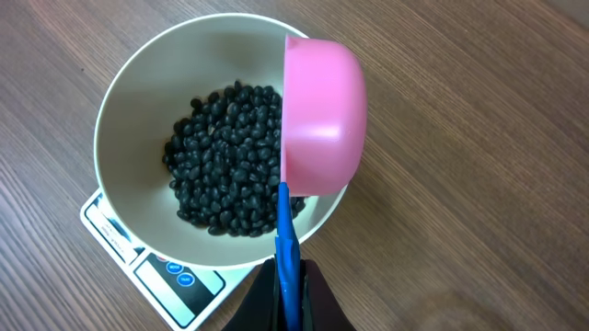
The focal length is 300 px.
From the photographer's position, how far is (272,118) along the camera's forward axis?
0.24 m

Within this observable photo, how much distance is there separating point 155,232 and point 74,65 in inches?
9.66

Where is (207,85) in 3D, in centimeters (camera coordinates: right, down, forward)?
(-7.0, -6.7, 24.8)

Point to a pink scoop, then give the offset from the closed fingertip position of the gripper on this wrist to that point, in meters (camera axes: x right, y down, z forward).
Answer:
(321,119), offset (0.013, -0.053, 0.028)

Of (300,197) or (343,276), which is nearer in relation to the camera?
(300,197)

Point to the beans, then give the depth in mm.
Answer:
(225,157), 223 mm

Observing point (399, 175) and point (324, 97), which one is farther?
point (399, 175)

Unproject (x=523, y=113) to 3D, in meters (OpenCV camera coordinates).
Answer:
(0.220, -0.049, 0.281)

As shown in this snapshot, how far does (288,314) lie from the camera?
7.1 cm

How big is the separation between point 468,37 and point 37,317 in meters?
0.49

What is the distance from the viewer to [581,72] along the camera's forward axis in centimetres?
28.5

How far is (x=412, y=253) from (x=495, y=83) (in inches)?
7.25

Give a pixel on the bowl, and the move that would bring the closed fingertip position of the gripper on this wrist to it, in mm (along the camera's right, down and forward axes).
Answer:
(129, 101), offset (-114, -79, 113)

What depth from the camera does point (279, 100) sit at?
24.5 cm

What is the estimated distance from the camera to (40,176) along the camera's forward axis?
0.30 m

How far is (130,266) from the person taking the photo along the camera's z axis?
25.9 centimetres

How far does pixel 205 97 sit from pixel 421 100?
0.20 metres

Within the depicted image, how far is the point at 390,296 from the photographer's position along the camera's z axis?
0.26 meters

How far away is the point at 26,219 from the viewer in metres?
0.29

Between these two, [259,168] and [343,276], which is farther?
[343,276]
